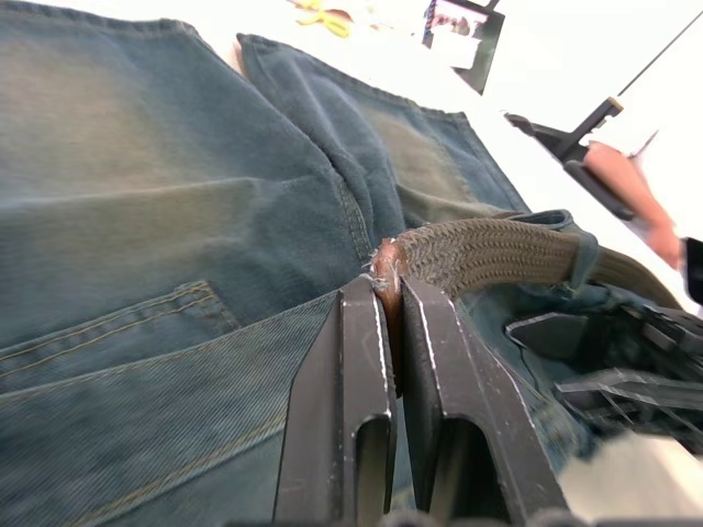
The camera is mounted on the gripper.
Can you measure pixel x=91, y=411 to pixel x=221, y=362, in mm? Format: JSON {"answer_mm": 45}
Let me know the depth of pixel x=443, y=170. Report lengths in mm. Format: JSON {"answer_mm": 400}
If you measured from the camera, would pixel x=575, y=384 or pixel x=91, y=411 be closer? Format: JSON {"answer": "pixel x=91, y=411"}
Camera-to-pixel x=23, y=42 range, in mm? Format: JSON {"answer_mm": 244}
